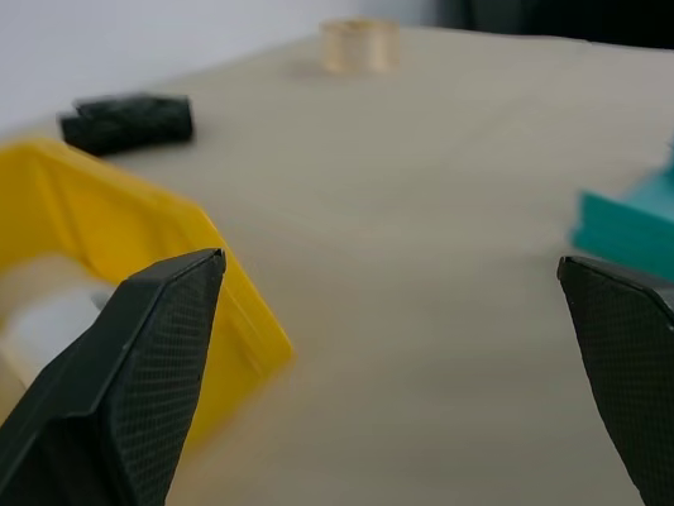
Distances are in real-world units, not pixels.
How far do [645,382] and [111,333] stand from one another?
7.5 cm

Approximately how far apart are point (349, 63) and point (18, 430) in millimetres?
657

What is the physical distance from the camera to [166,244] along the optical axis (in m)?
0.211

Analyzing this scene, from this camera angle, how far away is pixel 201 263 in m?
0.091

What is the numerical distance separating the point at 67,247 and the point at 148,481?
266 millimetres

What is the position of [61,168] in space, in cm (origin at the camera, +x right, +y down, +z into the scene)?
(-14.4, -4.4, 26.5)

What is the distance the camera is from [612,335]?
80 mm

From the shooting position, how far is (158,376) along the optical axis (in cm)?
7.0

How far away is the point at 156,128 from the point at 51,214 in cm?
20.8

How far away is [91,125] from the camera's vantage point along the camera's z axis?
1.532 ft

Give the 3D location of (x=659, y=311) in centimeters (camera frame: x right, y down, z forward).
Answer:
(4.6, 0.8, 6.9)

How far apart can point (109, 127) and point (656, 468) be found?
1.627 ft

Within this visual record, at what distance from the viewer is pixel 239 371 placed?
0.205 meters

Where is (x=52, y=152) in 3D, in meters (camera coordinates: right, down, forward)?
(-0.151, -0.053, 0.268)

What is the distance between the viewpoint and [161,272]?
0.269ft

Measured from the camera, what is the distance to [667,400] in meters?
0.066

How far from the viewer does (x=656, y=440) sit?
0.224 ft

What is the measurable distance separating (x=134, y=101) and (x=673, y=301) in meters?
0.509
